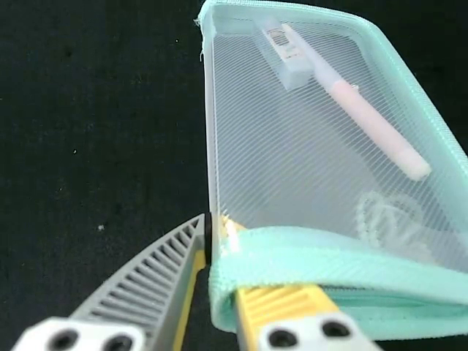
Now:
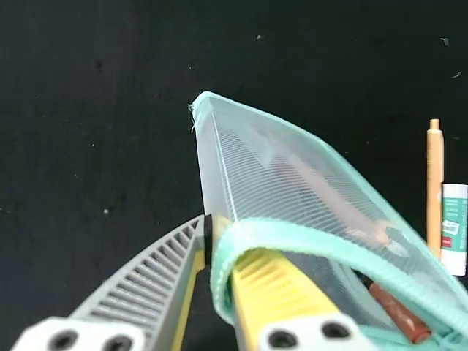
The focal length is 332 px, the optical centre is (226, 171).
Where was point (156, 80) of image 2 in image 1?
[138, 61]
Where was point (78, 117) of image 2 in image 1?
[53, 119]
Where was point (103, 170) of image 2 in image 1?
[91, 178]
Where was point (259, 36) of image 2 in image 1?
out of view
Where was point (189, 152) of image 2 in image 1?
[189, 143]
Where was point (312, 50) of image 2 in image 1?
out of view
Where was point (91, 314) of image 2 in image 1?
on the gripper
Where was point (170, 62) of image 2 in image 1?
[152, 36]
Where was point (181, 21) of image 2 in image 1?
out of view
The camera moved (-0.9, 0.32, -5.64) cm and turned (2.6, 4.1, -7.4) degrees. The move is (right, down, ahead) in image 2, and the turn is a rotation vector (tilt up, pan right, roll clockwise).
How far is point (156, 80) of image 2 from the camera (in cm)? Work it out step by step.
In image 1: (138, 61)
Lens distortion: small
Corrected for the turn = (138, 61) rotated by (-2.6, -4.1, 7.4) degrees = (128, 63)
Disparity in x = 128 − 156 = -28 px
Pixels from centre = 128 − 226 = -98 px
Depth = (focal length × move right − pixels from centre × move ahead) / disparity = (332 × (-0.9) − (-98) × (-5.64)) / (-28) = (-298.8 − 552.72) / (-28) = -851.52 / (-28) = 30.4 cm
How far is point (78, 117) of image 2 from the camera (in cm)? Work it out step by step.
In image 1: (53, 119)
Lens distortion: small
Corrected for the turn = (53, 119) rotated by (-2.6, -4.1, 7.4) degrees = (31, 108)
Disparity in x = 31 − 78 = -47 px
Pixels from centre = 31 − 226 = -195 px
Depth = (focal length × move right − pixels from centre × move ahead) / disparity = (332 × (-0.9) − (-195) × (-5.64)) / (-47) = (-298.8 − 1099.8) / (-47) = -1398.6 / (-47) = 29.8 cm
